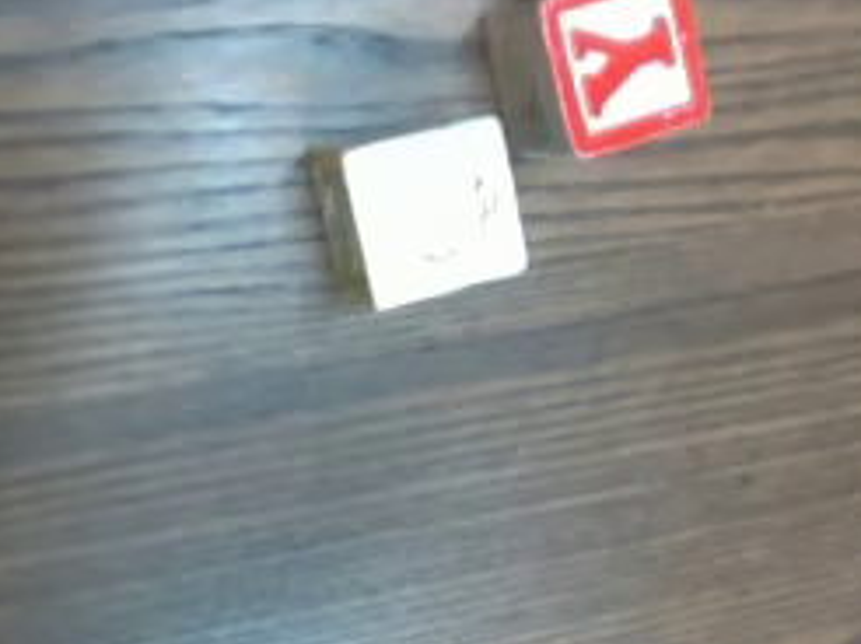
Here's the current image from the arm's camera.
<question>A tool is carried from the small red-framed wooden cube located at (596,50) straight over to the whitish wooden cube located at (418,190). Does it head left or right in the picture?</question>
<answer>Left.</answer>
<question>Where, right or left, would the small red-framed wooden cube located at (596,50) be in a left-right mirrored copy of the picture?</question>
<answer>Left.</answer>
